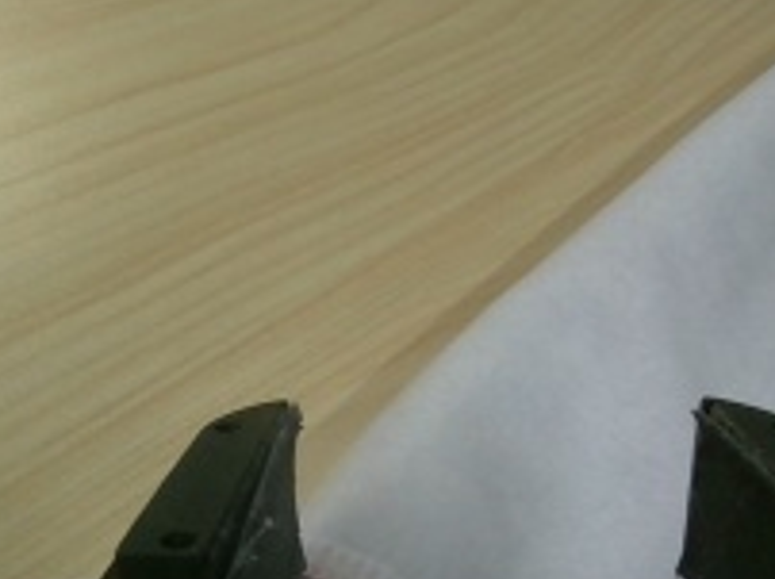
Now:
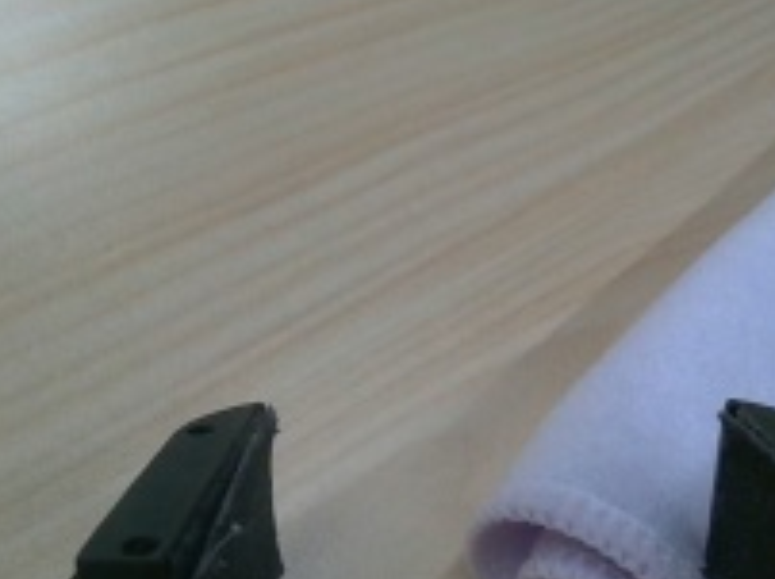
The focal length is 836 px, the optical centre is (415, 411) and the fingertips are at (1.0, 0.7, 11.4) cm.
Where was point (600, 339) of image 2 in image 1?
[380, 400]
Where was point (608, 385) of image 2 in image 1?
[377, 444]
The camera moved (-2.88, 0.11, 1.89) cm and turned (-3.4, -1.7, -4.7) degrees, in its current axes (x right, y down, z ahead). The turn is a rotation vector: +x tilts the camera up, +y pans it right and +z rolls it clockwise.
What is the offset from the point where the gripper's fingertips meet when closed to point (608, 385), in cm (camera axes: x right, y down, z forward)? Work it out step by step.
Match in image 1: (377, 444)
Lens distortion: small
Corrected for the turn = (377, 444) rotated by (3.4, 1.7, 4.7) degrees = (401, 392)
Parallax in x = 401 − 608 = -207 px
Pixels from centre = 401 − 415 = -14 px
Depth = (focal length × move right − pixels from centre × move ahead) / parallax = (836 × (-2.88) − (-14) × 1.89) / (-207) = (-2407.68 − (-26.46)) / (-207) = -2381.22 / (-207) = 11.5 cm
Right of the camera = (x − centre x) × depth / focal length = (608 − 415) × 11.5 / 836 = 2.7 cm
Down from the camera = (y − centre y) × depth / focal length = (385 − 411) × 11.5 / 836 = -0.4 cm
Offset = (right, down, depth) − fingertips = (2.7, -0.4, 11.5) − (1.0, 0.7, 11.4) = (1.7, -1.1, 0.1) cm
Between the fingers? maybe
